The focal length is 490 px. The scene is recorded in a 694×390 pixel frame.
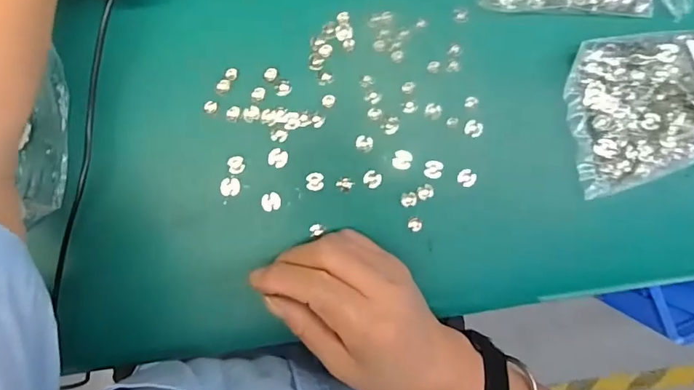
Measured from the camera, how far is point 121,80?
309mm

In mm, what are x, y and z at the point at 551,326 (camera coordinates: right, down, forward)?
(551, 356, 1393)

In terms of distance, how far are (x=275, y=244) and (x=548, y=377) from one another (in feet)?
4.296

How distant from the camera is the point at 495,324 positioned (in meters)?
1.425

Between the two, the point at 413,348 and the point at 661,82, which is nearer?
the point at 413,348

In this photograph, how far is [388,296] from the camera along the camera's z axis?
0.268 m

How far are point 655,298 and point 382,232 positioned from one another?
799 millimetres

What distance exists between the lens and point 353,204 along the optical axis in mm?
326

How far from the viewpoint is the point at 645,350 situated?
123.3 cm

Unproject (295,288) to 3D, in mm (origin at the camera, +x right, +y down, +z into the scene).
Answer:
(-28, 48, 257)

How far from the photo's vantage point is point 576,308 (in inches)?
53.73

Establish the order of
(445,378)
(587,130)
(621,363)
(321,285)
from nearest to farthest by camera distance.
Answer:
1. (321,285)
2. (445,378)
3. (587,130)
4. (621,363)

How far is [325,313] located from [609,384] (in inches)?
44.71

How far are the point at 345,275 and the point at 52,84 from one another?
223 millimetres

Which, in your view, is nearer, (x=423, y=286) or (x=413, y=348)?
(x=413, y=348)

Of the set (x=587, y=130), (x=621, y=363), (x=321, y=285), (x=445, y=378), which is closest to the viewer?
(x=321, y=285)

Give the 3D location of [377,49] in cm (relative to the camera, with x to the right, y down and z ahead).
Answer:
(1.9, -9.6, 32.1)

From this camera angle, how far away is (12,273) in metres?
0.209

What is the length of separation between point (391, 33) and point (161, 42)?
0.501ft

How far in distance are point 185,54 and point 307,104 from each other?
0.092m

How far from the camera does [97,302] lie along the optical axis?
12.27 inches

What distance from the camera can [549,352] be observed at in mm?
1382

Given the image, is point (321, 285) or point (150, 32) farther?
point (150, 32)
